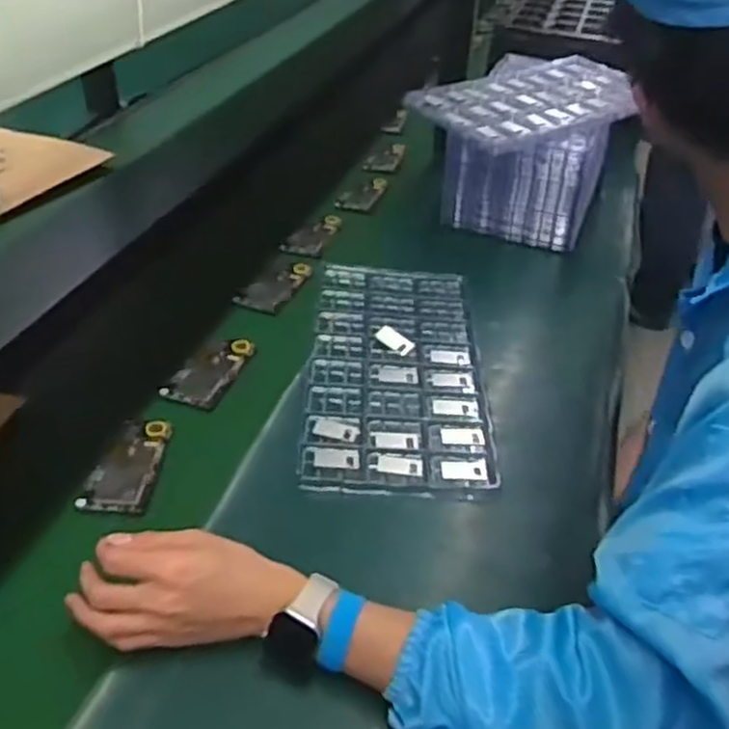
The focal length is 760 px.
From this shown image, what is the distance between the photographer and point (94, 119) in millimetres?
1450

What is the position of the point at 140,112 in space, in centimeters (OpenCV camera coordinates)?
(-42.8, -48.1, 144.8)

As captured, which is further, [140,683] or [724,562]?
[140,683]

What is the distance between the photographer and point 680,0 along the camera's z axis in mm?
487

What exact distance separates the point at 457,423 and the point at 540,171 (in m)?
0.432

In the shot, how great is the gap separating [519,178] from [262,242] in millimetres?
377

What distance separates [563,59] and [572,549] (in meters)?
0.948

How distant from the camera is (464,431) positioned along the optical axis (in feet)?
2.582

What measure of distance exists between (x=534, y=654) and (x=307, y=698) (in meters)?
0.183

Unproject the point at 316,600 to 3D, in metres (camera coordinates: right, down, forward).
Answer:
(-0.036, 0.176, 0.568)

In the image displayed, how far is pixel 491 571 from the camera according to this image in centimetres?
65.9

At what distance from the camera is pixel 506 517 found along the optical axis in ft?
2.321

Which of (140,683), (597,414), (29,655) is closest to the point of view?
(140,683)

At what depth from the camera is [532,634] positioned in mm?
531

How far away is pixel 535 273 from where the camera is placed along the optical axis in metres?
1.177

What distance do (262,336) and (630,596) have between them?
1.808 ft

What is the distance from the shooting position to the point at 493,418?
81.5 cm

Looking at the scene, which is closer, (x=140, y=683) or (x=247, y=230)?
(x=140, y=683)

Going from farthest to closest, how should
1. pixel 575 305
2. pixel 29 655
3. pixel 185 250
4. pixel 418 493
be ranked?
1. pixel 575 305
2. pixel 185 250
3. pixel 418 493
4. pixel 29 655

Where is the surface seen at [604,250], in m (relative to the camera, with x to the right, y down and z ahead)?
(0.362, -0.173, 1.148)

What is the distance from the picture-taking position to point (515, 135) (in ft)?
3.334

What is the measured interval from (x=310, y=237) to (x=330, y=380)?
33.1 cm
